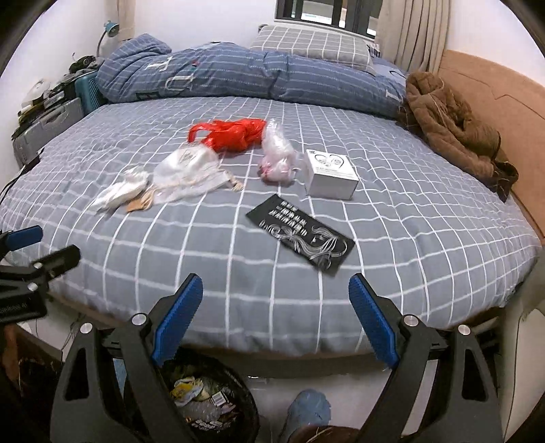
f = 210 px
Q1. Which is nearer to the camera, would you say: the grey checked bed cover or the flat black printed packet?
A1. grey checked bed cover

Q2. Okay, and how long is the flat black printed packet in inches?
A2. 4.7

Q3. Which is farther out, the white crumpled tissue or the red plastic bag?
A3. red plastic bag

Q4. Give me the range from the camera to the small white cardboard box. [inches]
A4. 11.0

